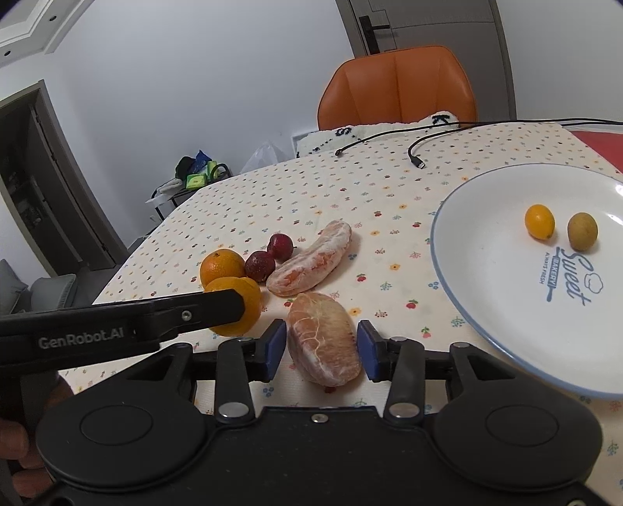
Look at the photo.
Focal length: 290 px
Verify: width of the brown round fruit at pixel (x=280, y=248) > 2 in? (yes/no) No
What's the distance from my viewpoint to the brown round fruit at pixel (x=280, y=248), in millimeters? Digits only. 248
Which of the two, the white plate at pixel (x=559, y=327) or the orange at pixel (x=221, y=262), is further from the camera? orange
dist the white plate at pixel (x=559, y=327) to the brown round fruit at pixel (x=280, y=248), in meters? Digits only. 0.217
